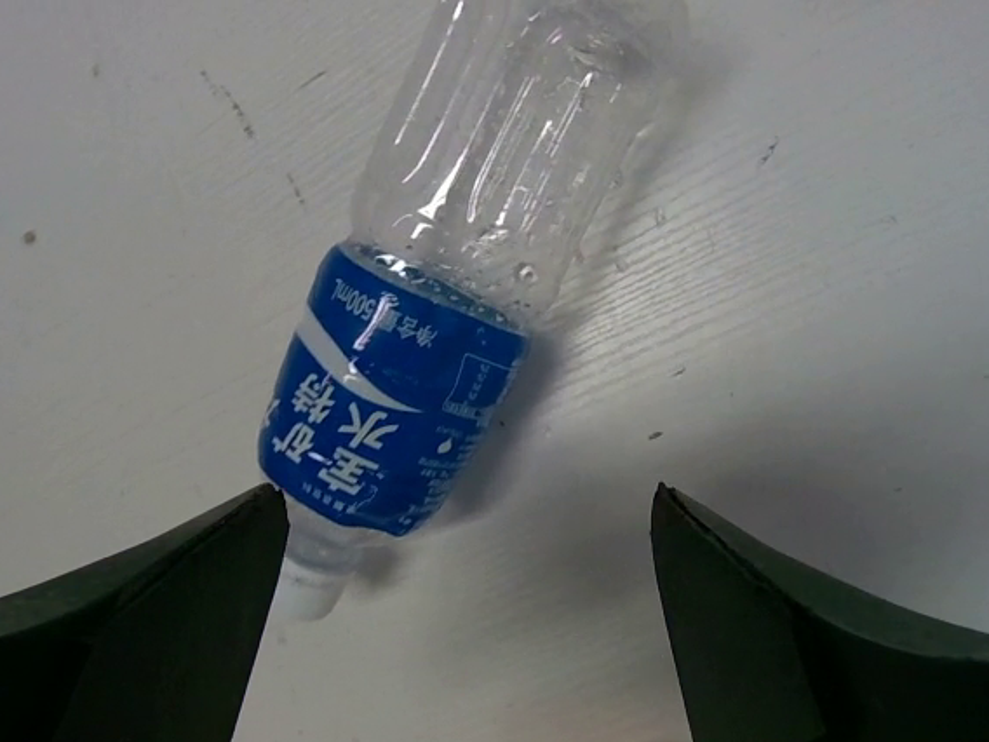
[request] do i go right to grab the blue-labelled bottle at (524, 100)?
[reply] Yes
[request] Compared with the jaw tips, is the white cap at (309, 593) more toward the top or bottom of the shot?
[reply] Bottom
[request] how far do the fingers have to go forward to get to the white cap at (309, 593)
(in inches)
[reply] 0.5 in
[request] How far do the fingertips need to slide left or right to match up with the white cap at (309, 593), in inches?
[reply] Left 2.1 in
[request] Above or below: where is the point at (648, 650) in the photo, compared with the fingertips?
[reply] Below
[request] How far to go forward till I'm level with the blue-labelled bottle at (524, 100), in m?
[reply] 0.141 m
